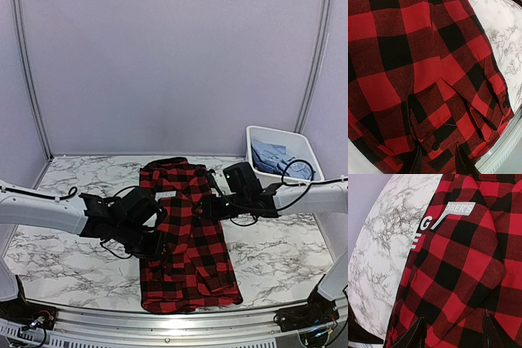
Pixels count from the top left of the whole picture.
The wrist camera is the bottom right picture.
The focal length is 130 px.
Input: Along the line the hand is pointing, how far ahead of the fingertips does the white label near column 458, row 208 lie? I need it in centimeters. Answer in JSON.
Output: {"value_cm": 17.2}
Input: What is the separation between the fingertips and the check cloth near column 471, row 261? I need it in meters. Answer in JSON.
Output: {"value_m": 0.099}
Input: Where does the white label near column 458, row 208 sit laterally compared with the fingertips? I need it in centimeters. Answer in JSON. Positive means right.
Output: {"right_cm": 1.6}
